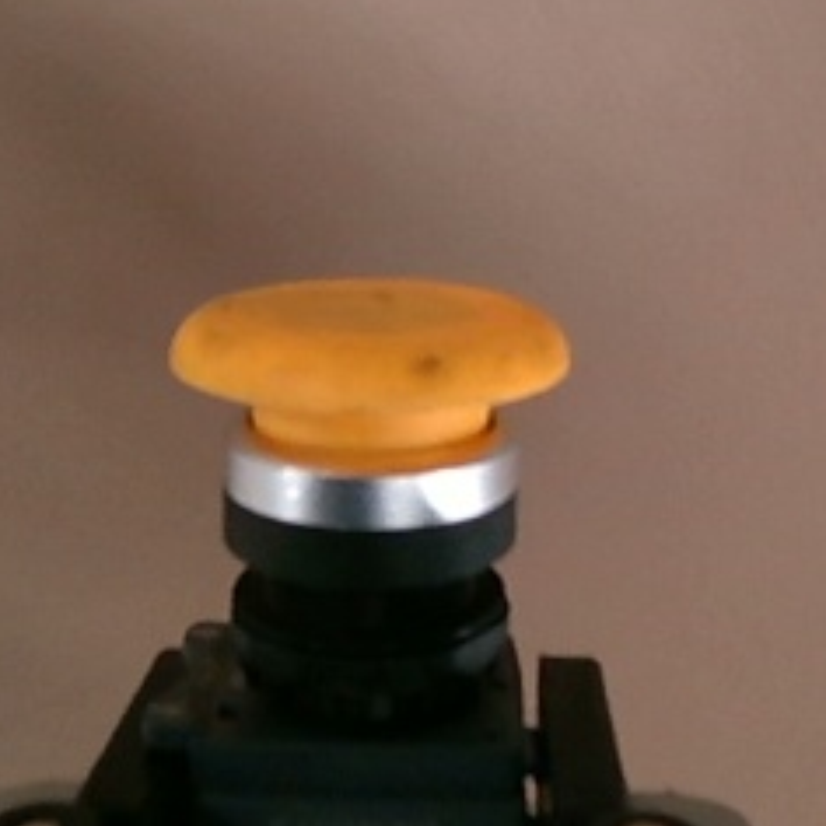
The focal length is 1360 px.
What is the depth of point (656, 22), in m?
0.41
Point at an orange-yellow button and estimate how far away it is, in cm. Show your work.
Pixel: (362, 369)
Opposite edges: (172, 354), (552, 385)
Size in pixels = sqrt((552 - 172)**2 + (385 - 354)**2) = 381 px
True size ~ 4.1 cm
Distance = focal length * true size / size in pixels = 1360 * 4.1 / 381 = 14.6 cm
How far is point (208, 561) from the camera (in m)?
0.43
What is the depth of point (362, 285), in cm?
16.1
